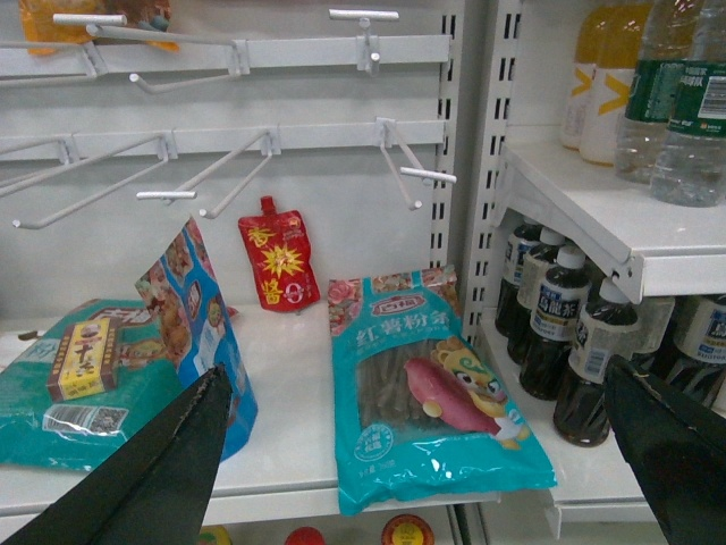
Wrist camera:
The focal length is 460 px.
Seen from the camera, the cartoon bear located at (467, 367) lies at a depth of 533mm.
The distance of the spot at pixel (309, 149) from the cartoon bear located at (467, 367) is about 354mm.
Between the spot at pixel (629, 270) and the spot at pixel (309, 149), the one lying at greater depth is the spot at pixel (309, 149).
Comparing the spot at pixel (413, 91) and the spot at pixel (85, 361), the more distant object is the spot at pixel (413, 91).
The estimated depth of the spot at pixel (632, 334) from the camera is 466mm.
